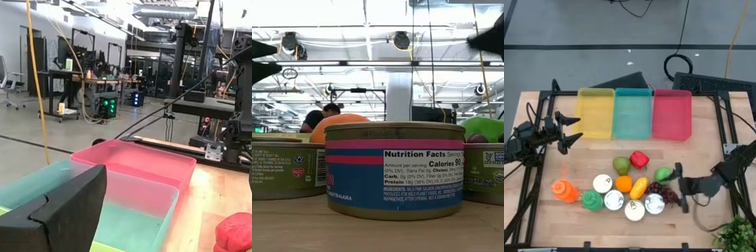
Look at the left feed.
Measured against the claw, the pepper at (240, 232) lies right.
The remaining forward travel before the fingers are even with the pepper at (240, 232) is 6.2 in.
